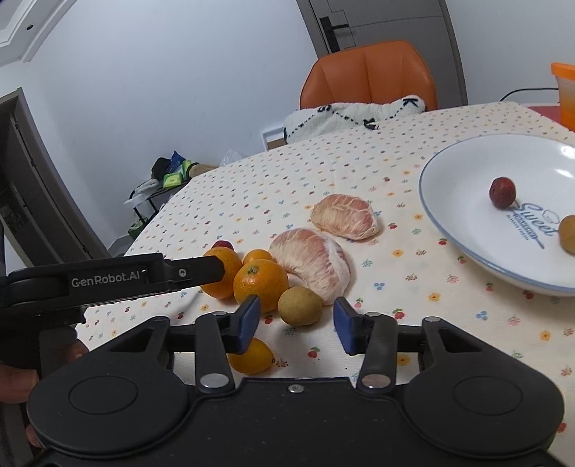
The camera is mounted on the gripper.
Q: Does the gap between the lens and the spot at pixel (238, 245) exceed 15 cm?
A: Yes
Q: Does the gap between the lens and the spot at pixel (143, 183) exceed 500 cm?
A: No
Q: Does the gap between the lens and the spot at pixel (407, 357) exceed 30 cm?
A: No
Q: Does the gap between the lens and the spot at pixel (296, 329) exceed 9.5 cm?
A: Yes
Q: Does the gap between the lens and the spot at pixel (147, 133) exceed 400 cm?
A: No
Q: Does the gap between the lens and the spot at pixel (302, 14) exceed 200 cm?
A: No
